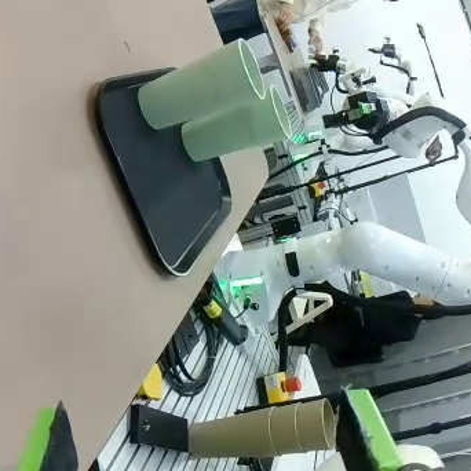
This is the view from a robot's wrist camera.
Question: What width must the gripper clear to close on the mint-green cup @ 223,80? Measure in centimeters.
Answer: 6.9 centimeters

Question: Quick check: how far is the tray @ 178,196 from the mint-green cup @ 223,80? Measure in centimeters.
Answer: 18.0 centimeters

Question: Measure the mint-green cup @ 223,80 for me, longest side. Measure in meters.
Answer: 0.172 meters

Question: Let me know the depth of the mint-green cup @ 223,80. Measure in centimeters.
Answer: 60.3 centimeters

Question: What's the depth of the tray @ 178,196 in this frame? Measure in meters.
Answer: 0.701 meters

